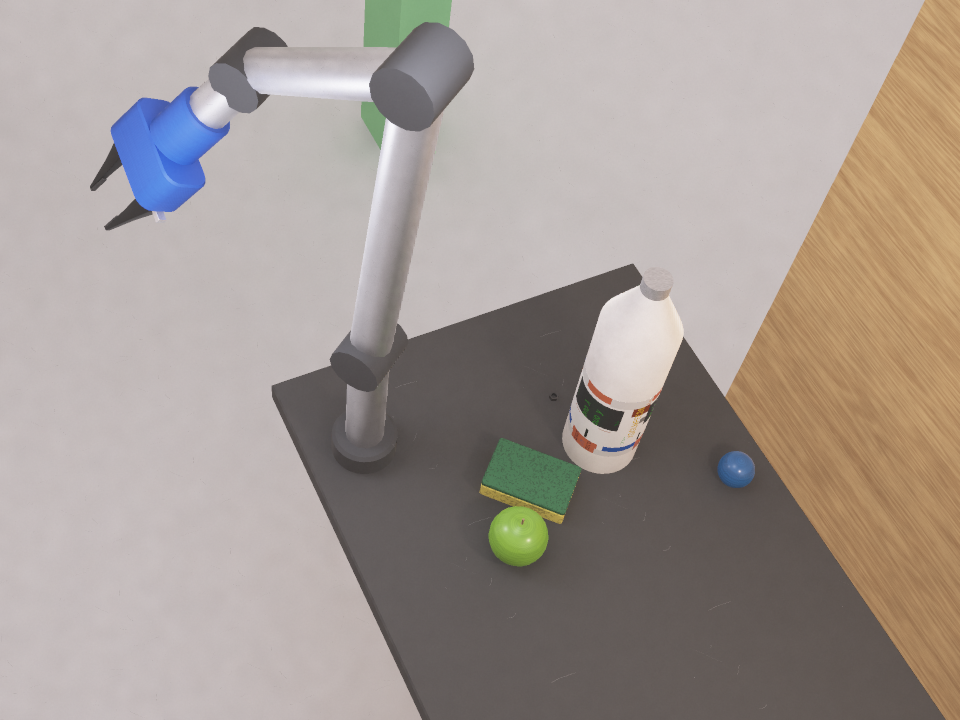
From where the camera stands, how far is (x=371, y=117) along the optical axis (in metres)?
2.759

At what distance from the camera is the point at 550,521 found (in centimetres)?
138.2

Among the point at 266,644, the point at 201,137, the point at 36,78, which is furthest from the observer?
the point at 36,78

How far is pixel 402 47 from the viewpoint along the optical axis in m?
0.907

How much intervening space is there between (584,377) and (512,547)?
19.7 centimetres

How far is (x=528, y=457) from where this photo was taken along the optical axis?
139.4 centimetres

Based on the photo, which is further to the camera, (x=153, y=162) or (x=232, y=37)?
(x=232, y=37)

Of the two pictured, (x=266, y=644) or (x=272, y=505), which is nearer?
(x=266, y=644)

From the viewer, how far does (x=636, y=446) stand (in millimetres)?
1408

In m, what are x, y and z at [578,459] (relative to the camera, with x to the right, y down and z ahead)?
(0.114, 0.115, 1.417)

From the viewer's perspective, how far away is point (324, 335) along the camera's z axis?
2478 mm

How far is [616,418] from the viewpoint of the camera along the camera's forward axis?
4.343ft

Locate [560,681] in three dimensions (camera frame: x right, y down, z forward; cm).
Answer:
(8.4, 33.5, 127.8)

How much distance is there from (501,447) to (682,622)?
277mm

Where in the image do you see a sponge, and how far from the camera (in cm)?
[530, 480], 137.7 cm

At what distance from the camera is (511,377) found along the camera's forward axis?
1486 millimetres

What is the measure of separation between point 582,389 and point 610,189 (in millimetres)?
1522

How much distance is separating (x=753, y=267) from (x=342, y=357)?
1.665 m
